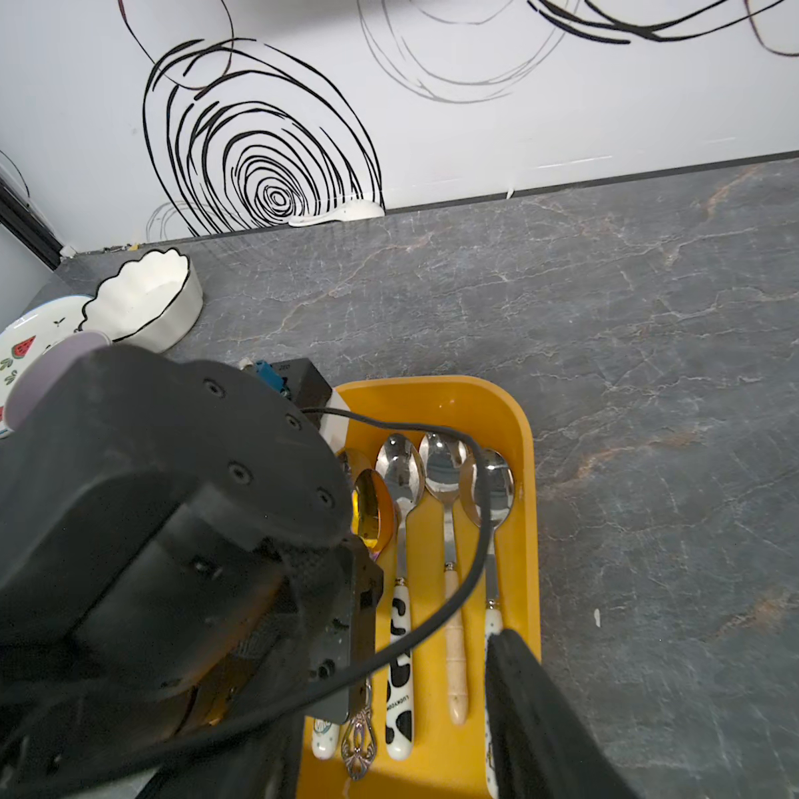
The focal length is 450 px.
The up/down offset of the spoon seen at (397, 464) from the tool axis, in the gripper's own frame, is 4 in down.
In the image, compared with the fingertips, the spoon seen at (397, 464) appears higher.
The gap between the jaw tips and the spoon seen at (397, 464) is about 9 in.
